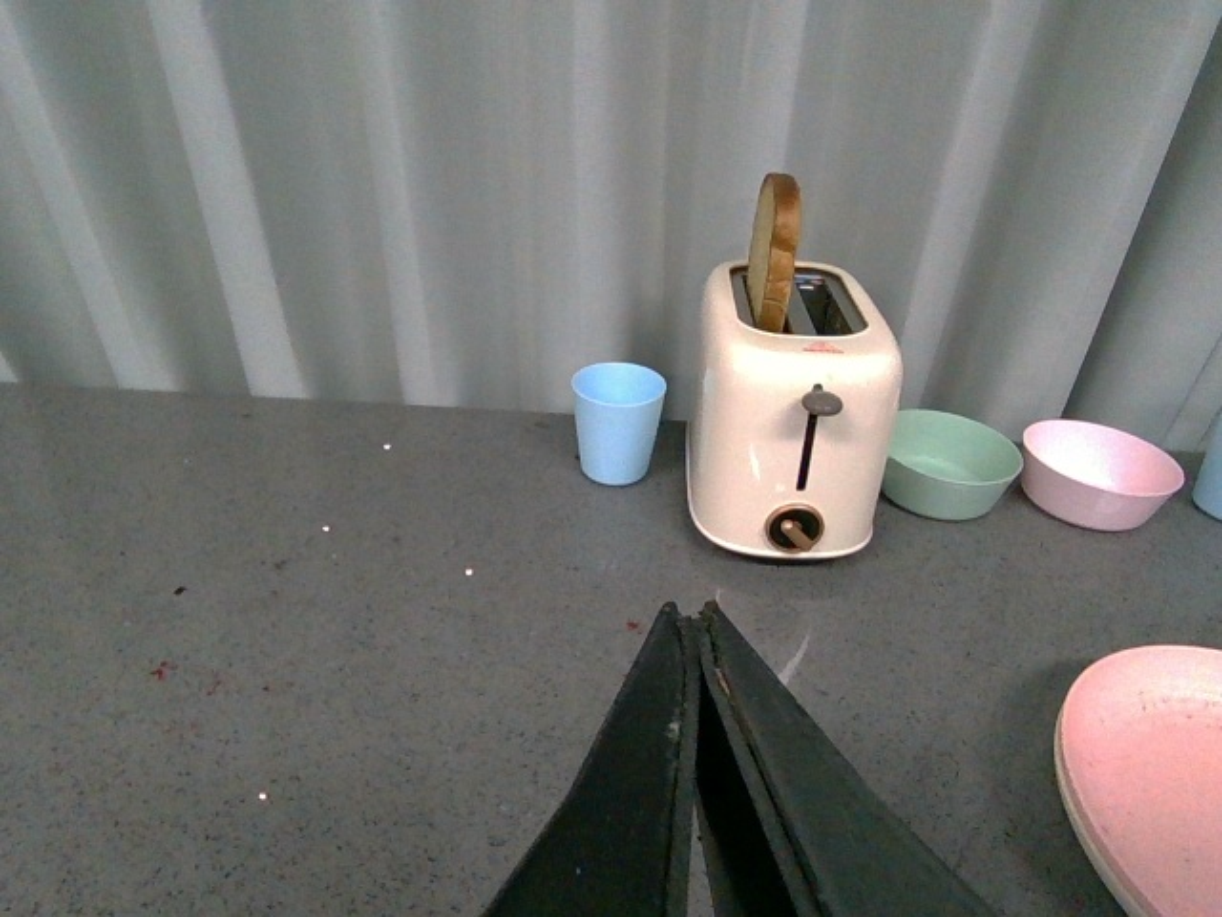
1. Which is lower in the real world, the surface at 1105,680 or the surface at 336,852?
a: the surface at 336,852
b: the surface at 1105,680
a
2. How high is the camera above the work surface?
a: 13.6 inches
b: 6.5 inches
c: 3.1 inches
a
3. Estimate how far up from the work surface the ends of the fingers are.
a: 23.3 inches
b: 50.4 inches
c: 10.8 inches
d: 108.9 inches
c
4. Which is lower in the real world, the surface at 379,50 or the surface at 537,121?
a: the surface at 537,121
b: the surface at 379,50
a
